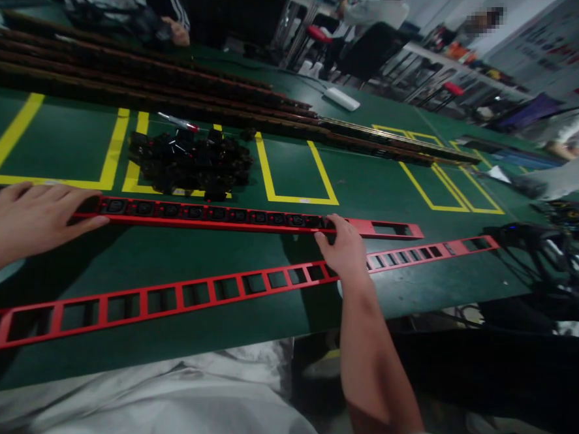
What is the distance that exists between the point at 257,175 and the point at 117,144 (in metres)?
0.29

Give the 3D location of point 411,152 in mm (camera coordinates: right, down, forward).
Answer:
(417, -298, 821)

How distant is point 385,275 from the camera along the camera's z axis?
1.568 ft

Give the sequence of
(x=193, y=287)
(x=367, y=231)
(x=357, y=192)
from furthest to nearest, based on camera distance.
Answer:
(x=357, y=192) → (x=367, y=231) → (x=193, y=287)

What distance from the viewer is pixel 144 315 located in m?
0.23

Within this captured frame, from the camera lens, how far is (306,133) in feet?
2.07

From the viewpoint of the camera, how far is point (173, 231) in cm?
31.1

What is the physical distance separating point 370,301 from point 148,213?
0.40 m

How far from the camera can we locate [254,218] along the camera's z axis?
372 millimetres

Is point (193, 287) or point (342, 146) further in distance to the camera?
point (342, 146)

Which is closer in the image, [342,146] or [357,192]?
[357,192]

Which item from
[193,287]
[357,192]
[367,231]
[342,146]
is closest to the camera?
[193,287]

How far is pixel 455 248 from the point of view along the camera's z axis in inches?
23.36

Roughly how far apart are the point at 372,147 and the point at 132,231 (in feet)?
2.48

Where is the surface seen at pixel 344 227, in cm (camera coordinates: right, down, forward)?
(9.4, 2.7, 39.0)

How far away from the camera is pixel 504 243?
694 millimetres

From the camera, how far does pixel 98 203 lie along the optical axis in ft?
0.87

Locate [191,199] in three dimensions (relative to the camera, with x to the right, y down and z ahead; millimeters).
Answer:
(-189, -44, 373)

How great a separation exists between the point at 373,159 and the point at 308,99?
0.41 metres

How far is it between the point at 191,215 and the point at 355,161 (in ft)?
1.93

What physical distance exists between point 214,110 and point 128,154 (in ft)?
0.90

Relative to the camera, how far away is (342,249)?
1.234 ft
